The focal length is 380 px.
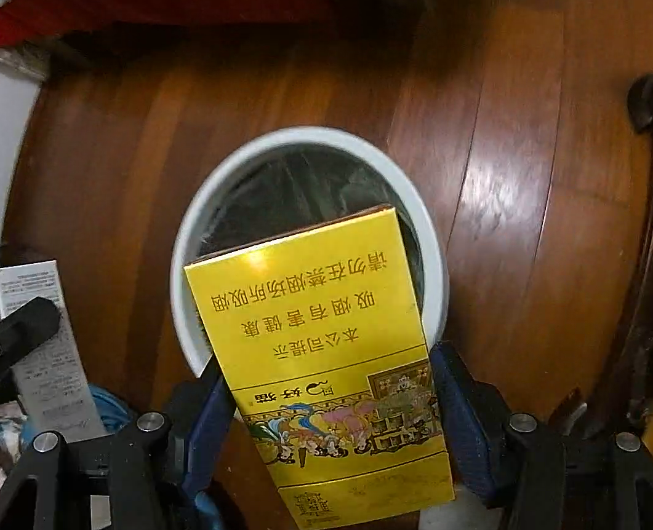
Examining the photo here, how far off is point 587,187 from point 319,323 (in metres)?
0.485

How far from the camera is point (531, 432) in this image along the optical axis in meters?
0.067

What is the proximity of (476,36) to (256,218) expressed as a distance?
0.445 metres

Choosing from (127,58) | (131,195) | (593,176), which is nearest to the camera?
(593,176)

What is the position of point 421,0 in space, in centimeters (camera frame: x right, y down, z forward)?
(15.5, -43.4, 50.0)

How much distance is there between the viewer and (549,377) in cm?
42.3

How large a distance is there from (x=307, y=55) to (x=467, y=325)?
20.73 inches

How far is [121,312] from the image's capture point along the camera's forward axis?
78.6 centimetres

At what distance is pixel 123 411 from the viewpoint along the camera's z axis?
0.678 meters

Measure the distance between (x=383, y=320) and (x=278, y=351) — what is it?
28 millimetres

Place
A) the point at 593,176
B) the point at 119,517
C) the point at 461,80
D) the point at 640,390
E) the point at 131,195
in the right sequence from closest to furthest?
the point at 119,517 < the point at 640,390 < the point at 593,176 < the point at 461,80 < the point at 131,195

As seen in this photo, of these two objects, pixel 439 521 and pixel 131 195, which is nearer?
pixel 439 521

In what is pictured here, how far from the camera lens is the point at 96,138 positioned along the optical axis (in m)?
0.901

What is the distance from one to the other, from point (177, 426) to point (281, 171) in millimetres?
283

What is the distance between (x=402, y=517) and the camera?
1.616 ft

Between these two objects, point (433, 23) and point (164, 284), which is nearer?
point (433, 23)

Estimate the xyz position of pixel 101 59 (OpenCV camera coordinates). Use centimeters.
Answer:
(-75.3, -66.8, 96.0)

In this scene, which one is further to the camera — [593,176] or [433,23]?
[433,23]

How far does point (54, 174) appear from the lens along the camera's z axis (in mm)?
1019

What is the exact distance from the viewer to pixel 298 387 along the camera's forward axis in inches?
3.83

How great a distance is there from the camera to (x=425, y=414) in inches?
3.89

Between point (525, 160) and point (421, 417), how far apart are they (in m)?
0.466

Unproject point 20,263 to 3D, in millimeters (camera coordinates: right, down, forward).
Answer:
(-1188, 8, 1119)
